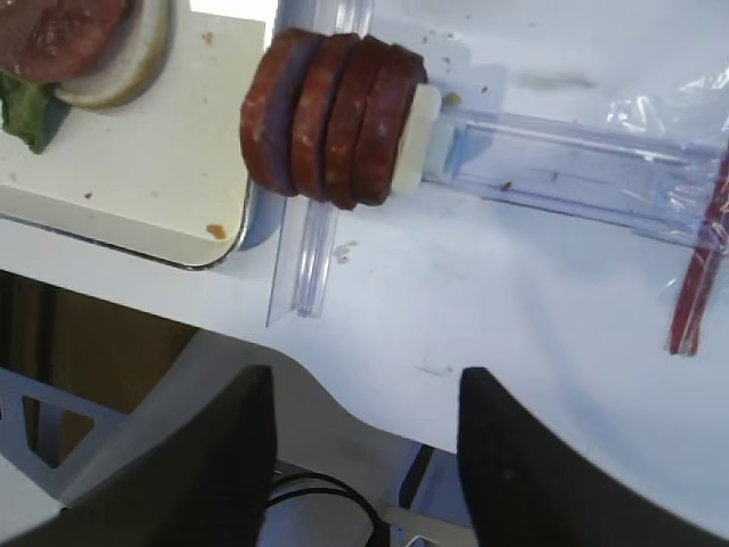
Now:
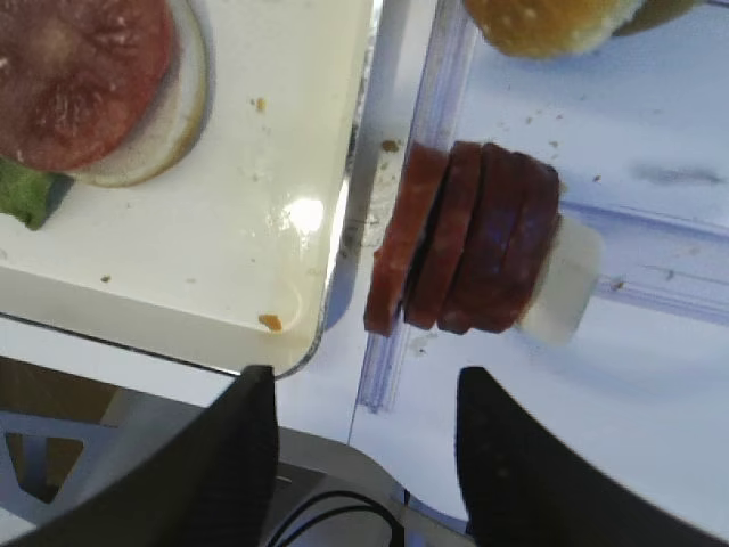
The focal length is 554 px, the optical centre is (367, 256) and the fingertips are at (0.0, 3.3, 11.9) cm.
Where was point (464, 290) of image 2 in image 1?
[332, 145]
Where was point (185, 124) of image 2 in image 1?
[146, 49]
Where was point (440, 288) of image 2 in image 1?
[308, 141]
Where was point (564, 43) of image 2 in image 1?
out of view
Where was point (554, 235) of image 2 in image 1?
[412, 99]
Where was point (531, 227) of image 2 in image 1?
[387, 88]
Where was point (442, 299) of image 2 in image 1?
[315, 155]
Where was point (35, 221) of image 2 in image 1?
[37, 143]
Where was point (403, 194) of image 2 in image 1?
[272, 49]
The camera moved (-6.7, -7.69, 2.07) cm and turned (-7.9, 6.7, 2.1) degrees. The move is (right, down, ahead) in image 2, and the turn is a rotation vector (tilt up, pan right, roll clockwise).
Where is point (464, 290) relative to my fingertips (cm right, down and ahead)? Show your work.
Same point in image 1: (332, 145)
Lens distortion: small
With the camera's turn undone = (332, 145) rotated by (7.9, -6.7, -2.1) degrees = (258, 63)
Parallax in y = 63 − 290 = -227 px
Pixels from centre = 63 − 256 = -193 px
Depth = (focal length × move down − pixels from centre × move ahead) / parallax = (554 × (-7.69) − (-193) × 2.07) / (-227) = (-4260.26 − (-399.51)) / (-227) = -3860.75 / (-227) = 17.0 cm
Right of the camera = (x − centre x) × depth / focal length = (464 − 367) × 17.0 / 554 = 3.0 cm
Down from the camera = (y − centre y) × depth / focal length = (290 − 256) × 17.0 / 554 = 1.0 cm
From the fingertips = (right, down, depth) − fingertips = (3.0, 1.0, 17.0) − (0.0, 3.3, 11.9) = (3.0, -2.3, 5.1) cm
Is that point where the fingertips would close? no
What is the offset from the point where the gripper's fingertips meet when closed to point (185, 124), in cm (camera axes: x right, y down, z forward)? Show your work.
Same point in image 1: (146, 49)
Lens distortion: small
With the camera's turn undone = (146, 49) rotated by (7.9, -6.7, -2.1) degrees = (39, -48)
Parallax in y = -48 − 124 = -172 px
Pixels from centre = -48 − 256 = -304 px
Depth = (focal length × move down − pixels from centre × move ahead) / parallax = (554 × (-7.69) − (-304) × 2.07) / (-172) = (-4260.26 − (-629.28)) / (-172) = -3630.98 / (-172) = 21.1 cm
Right of the camera = (x − centre x) × depth / focal length = (185 − 367) × 21.1 / 554 = -6.9 cm
Down from the camera = (y − centre y) × depth / focal length = (124 − 256) × 21.1 / 554 = -5.0 cm
From the fingertips = (right, down, depth) − fingertips = (-6.9, -5.0, 21.1) − (0.0, 3.3, 11.9) = (-6.9, -8.3, 9.2) cm
Is that point where the fingertips would close? no
